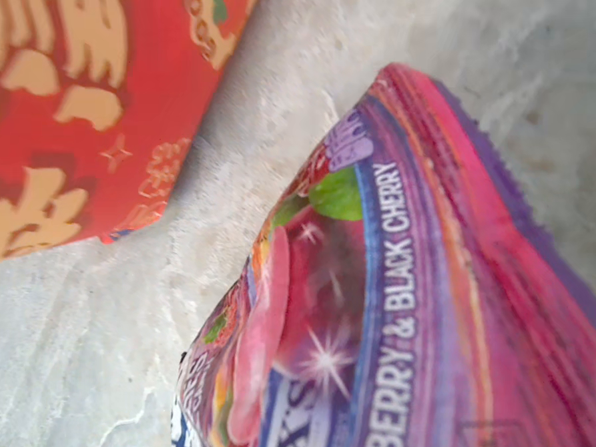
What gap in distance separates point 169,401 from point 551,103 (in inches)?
8.93

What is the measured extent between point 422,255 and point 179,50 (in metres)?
0.14

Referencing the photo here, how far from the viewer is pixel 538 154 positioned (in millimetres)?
177

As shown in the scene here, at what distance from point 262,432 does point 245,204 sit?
0.531 feet

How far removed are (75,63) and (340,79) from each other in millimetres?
117

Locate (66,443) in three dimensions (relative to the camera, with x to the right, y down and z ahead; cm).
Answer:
(-16.2, 14.4, 29.0)

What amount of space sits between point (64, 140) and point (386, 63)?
136mm

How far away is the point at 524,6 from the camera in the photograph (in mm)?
184

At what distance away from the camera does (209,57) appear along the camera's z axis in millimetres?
199

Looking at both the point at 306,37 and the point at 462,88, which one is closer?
the point at 462,88

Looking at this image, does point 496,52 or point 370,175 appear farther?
point 496,52

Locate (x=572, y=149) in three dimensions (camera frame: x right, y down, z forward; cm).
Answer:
(9.6, -2.4, 17.3)

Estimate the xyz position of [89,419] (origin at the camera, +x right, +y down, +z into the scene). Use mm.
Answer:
(-140, 123, 280)

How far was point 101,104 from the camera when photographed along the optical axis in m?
0.16

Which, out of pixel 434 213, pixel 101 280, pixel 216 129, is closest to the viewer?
pixel 434 213

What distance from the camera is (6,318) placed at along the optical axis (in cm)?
33.2

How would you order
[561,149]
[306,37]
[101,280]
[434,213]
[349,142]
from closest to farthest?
[434,213] → [349,142] → [561,149] → [306,37] → [101,280]

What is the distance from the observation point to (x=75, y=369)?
289 mm

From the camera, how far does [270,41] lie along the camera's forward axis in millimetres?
235

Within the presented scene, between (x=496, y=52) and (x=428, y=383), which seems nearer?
(x=428, y=383)

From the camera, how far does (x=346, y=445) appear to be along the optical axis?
7.3cm

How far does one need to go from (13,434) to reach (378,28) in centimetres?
36.3

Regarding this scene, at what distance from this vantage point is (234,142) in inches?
9.48
